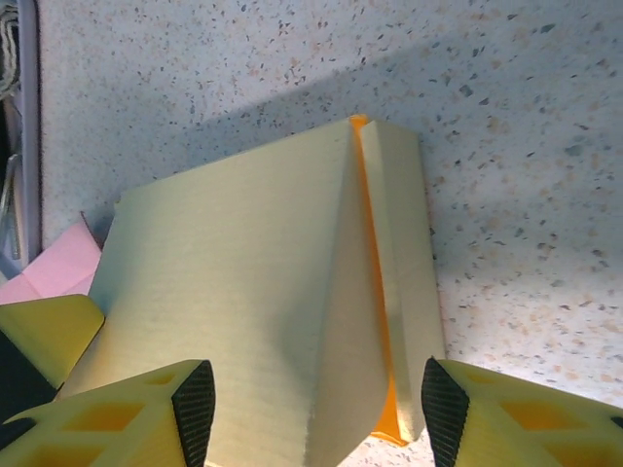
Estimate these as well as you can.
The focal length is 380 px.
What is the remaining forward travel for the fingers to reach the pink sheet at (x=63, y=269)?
It's 21.2 cm.
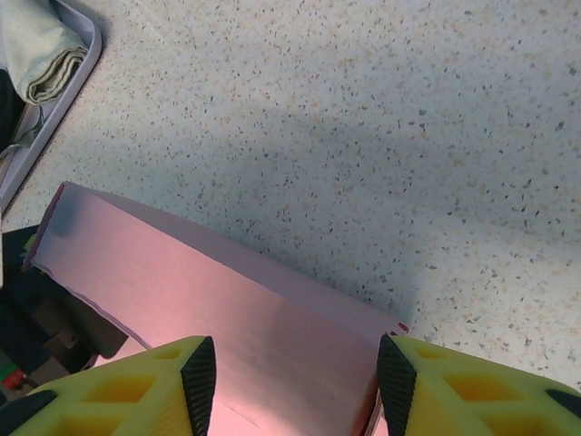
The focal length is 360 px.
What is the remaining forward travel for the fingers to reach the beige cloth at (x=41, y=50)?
It's 34.3 cm.
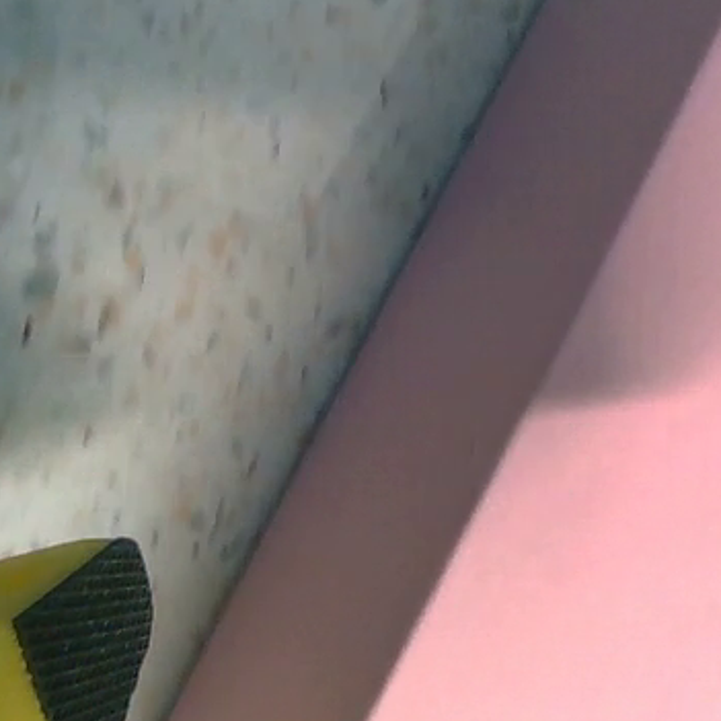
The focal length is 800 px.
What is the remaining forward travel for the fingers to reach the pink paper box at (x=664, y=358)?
It's 2.7 cm.
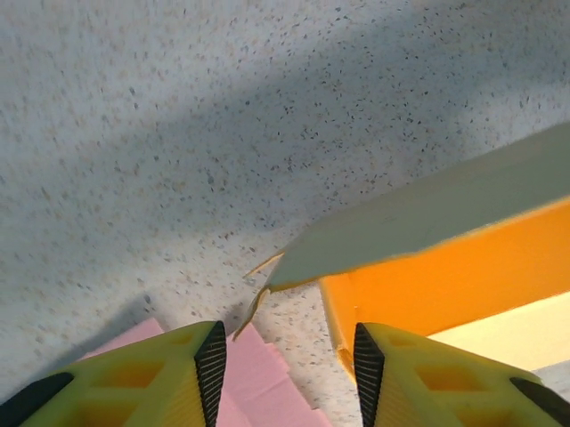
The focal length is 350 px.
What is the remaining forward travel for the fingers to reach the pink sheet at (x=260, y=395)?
It's 6.4 cm.
